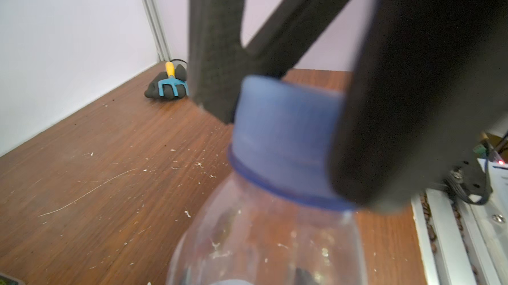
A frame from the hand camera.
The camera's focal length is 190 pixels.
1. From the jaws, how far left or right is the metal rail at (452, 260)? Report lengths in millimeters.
From here, 216 mm right.
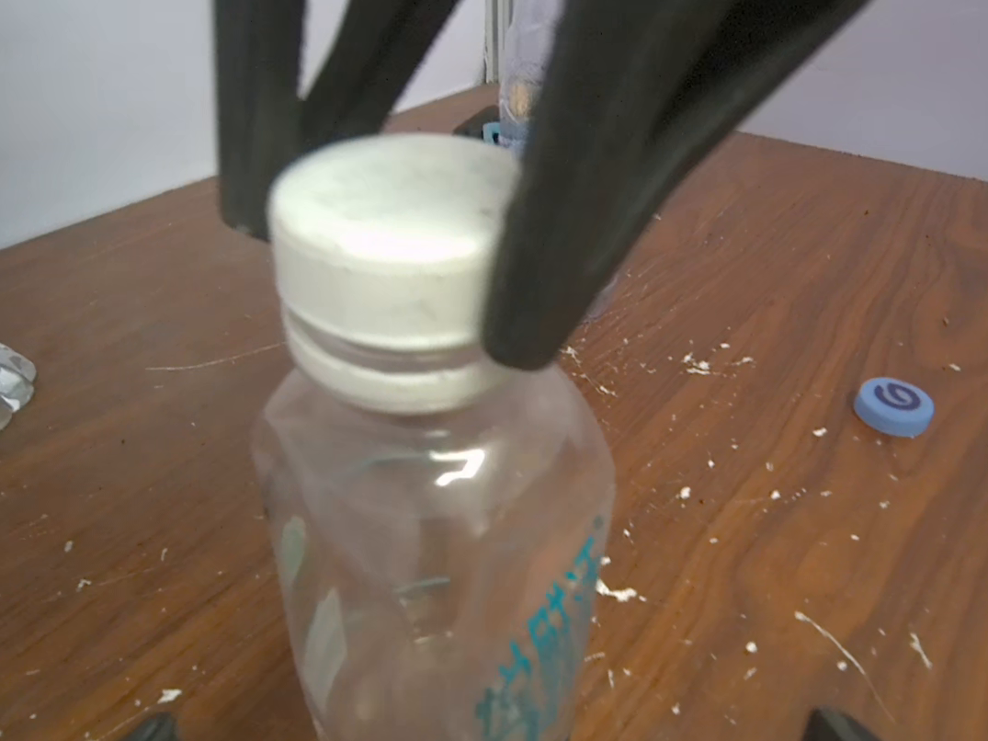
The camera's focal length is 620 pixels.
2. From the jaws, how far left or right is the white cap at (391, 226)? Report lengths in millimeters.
From here, 12 mm left.
